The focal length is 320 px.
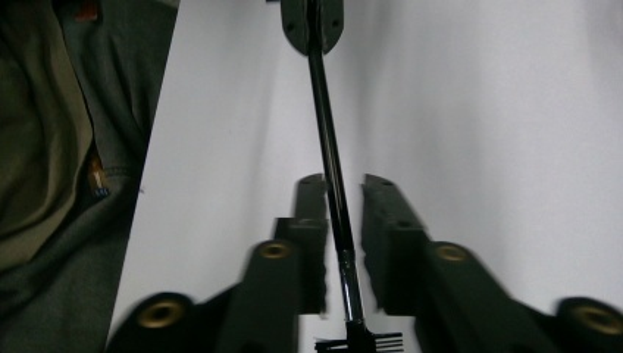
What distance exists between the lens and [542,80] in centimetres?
20.7

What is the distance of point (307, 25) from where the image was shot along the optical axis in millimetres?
117

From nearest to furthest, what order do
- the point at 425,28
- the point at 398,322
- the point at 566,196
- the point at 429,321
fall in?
the point at 429,321 → the point at 398,322 → the point at 566,196 → the point at 425,28

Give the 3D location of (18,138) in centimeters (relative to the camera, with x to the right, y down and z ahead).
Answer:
(-22.2, -2.8, 24.0)

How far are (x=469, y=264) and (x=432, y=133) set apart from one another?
14.2cm

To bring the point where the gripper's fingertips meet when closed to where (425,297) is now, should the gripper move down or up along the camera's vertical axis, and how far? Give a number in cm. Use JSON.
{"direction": "down", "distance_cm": 2.0}

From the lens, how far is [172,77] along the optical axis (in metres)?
0.20

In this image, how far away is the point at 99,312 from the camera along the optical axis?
0.25 meters

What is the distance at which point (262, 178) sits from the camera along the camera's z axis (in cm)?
18.3

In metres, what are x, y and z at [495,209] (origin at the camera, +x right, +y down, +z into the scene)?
(0.107, 0.019, 0.184)

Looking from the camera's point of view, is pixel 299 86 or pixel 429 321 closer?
pixel 429 321

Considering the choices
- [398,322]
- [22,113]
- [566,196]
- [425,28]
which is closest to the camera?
[398,322]

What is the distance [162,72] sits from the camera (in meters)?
0.30

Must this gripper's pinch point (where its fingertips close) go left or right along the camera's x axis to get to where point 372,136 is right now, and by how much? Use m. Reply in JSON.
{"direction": "right", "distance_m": 0.028}

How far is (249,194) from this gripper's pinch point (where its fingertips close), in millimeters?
81

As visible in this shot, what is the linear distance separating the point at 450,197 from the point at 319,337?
0.11 m

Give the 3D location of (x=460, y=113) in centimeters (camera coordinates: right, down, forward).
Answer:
(9.3, -3.9, 19.8)

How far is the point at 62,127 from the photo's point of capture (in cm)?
26.6

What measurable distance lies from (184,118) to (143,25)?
0.18 meters

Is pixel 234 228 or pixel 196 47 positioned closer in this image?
pixel 234 228

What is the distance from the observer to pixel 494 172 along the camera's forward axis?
190 millimetres

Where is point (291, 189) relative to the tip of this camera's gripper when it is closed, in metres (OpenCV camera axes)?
(-0.020, 0.001, 0.070)

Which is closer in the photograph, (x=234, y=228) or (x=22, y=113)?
(x=234, y=228)

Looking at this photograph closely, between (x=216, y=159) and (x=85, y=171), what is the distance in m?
0.17

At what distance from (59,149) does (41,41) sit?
93mm

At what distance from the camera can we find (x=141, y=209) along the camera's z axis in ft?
0.57

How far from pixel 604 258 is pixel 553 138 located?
2.89 inches
